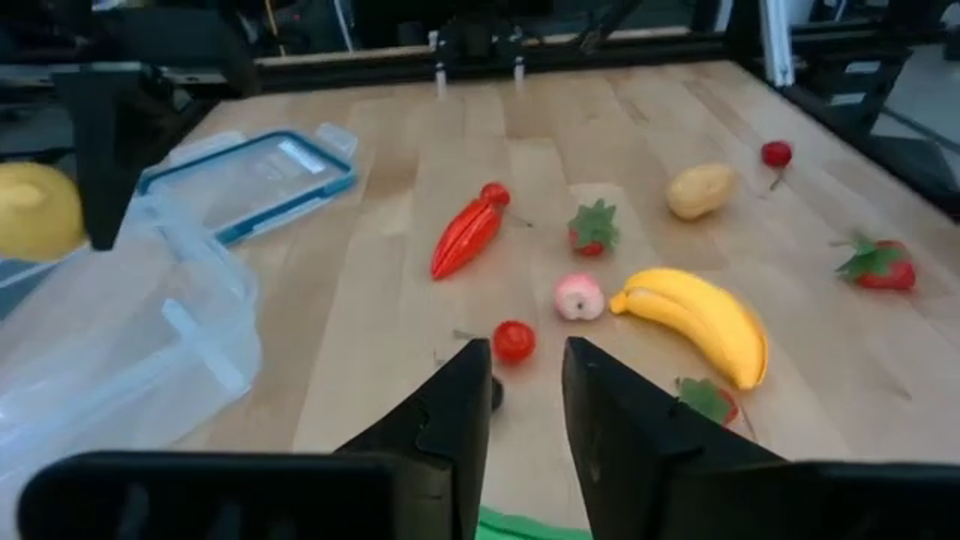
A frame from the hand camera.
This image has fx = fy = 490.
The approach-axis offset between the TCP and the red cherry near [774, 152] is 14.0 inches.
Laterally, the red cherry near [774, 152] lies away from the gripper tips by 10.0 inches right.
